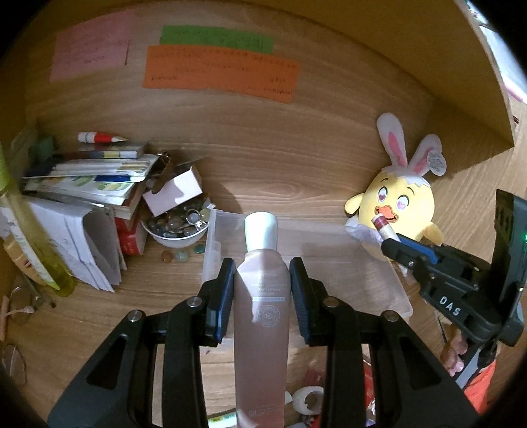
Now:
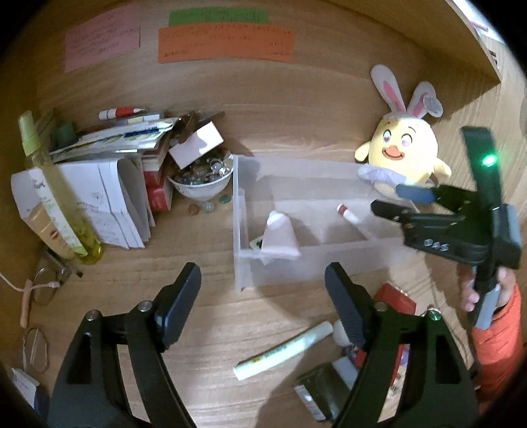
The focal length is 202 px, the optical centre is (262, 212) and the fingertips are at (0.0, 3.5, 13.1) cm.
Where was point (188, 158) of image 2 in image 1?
[162, 207]
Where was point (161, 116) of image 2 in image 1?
[139, 153]
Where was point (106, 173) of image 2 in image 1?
[72, 227]
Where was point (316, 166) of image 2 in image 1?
[300, 227]
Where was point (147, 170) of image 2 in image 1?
[118, 217]
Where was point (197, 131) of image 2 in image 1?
[174, 179]
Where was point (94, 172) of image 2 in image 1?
[61, 222]
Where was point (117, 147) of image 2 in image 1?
[85, 195]
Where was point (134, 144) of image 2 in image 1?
[102, 195]
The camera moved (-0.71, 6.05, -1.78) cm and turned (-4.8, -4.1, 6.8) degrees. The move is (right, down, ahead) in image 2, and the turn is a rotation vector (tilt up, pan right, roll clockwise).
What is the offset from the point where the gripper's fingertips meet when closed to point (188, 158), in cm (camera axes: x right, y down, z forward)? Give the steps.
Match in image 1: (162, 207)
Lens distortion: too large to triangulate
Depth: about 25.9 cm
Right of the camera: about -10.3 cm
Down from the camera: about -7.6 cm
Offset = (right, down, depth) - fingertips = (-10.3, -7.6, 25.9) - (0.0, 3.5, 13.1) = (-10.3, -11.1, 12.8) cm
Between the fingers? no
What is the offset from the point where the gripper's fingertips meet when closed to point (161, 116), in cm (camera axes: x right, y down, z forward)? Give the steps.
Match in image 1: (139, 153)
Lens distortion: too large to triangulate
Depth: about 23.6 cm
Right of the camera: about -14.4 cm
Down from the camera: about -13.6 cm
Offset = (right, down, depth) - fingertips = (-14.4, -13.6, 23.6) - (0.0, 3.5, 13.1) = (-14.4, -17.1, 10.5) cm
Between the fingers? no
